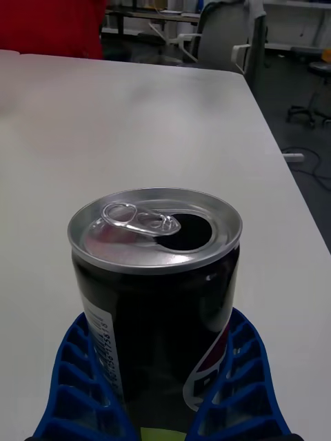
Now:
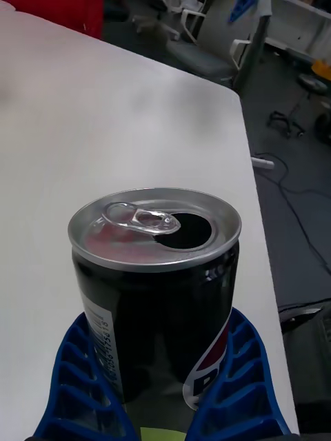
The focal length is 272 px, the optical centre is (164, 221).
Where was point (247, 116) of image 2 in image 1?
[264, 117]
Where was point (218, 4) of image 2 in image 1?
[211, 20]
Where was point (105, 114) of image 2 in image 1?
[104, 108]
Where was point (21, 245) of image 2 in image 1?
[18, 218]
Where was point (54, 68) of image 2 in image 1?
[54, 84]
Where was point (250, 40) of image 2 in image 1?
[250, 43]
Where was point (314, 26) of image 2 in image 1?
[315, 19]
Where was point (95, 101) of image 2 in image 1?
[94, 101]
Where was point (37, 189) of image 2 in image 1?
[36, 172]
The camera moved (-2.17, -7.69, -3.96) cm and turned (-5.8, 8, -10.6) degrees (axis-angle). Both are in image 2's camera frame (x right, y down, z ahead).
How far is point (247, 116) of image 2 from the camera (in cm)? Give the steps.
Match in image 1: (264, 117)
Lens distortion: small
With the camera's turn undone = (264, 117) rotated by (5.8, -8, 10.6) degrees = (246, 107)
Disparity in y = 107 - 116 = -9 px, too small to triangulate
Depth by eye ≈ 280.0 cm
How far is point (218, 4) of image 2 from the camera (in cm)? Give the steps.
Match in image 1: (211, 20)
Lens distortion: too large to triangulate
Depth by eye ≈ 212.2 cm
